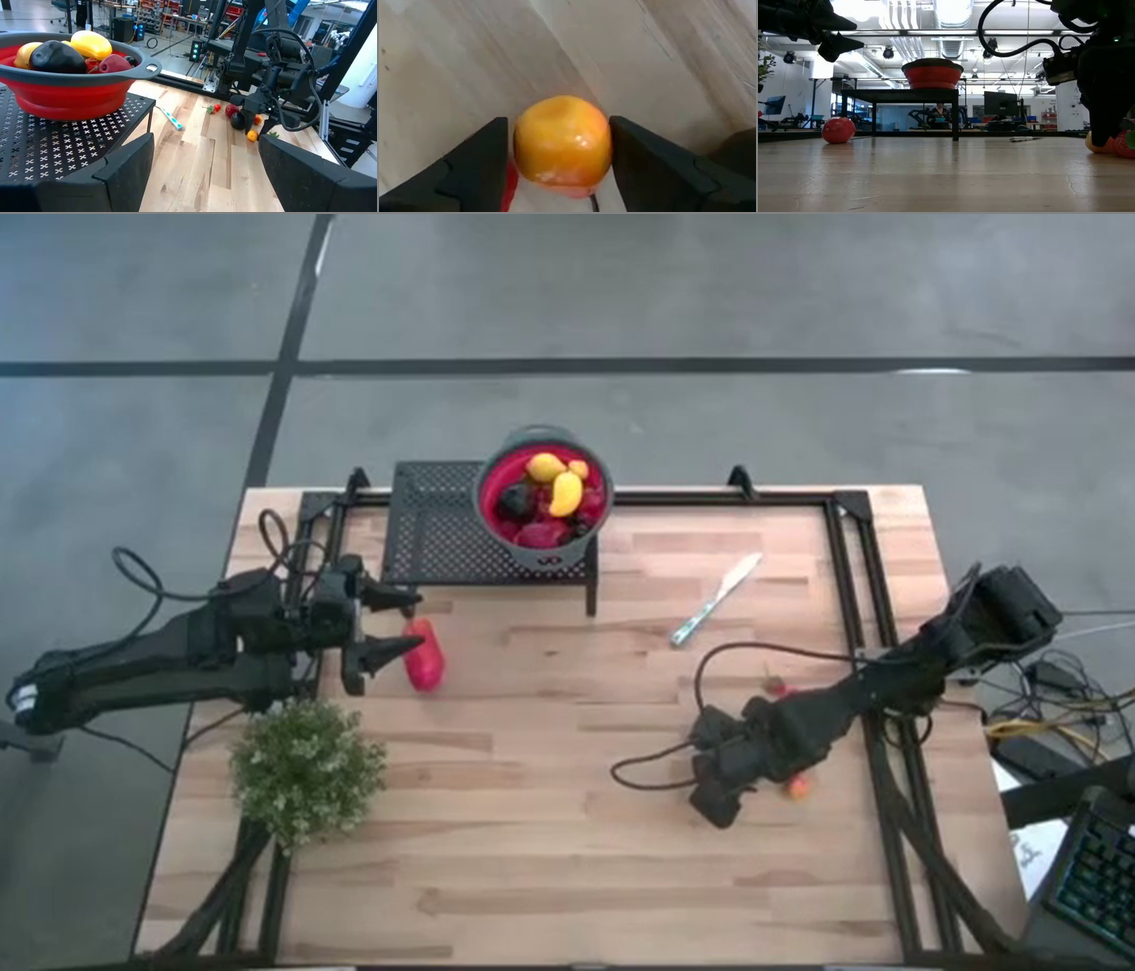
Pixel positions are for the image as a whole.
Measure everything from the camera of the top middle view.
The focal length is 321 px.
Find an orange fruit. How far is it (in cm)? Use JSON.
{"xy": [562, 141], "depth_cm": 9.4}
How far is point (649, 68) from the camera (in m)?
0.111
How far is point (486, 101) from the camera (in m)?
0.119
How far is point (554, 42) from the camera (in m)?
0.113
